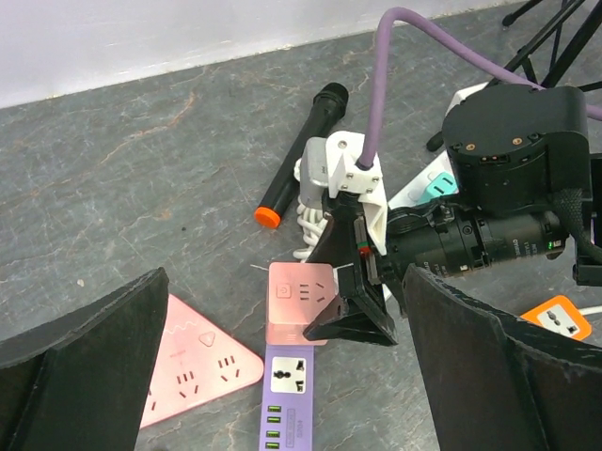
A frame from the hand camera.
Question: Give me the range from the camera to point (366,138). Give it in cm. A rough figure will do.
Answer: About 21 centimetres.

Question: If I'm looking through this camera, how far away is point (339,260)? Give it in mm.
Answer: About 372 millimetres.

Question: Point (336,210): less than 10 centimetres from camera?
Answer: Nope.

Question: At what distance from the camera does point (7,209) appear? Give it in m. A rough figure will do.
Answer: About 0.51 metres.

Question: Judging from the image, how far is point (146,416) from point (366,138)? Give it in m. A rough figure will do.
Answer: About 0.33 metres.

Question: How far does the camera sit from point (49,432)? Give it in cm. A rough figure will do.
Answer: About 7 centimetres.

